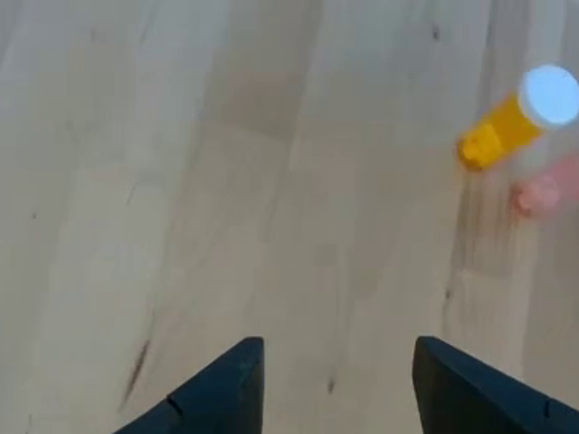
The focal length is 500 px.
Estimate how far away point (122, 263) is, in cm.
22.4
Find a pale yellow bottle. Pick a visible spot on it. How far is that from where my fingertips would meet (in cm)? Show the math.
Where the fingertips would meet: pixel (335, 364), depth ≈ 11.0 cm
Pale yellow bottle: pixel (538, 110), depth ≈ 21.3 cm
Forward = object depth - fingertip depth = 21.3 - 11.0 = 10.3 cm
Right of the fingertips ≈ 9.8 cm
Down from the fingertips ≈ -9.1 cm
Distance = sqrt(forward^2 + right^2 + down^2) = sqrt(10.3^2 + 9.8^2 + (-9.1)^2) = 16.9 cm
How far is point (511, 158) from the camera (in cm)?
27.7
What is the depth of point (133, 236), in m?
0.226
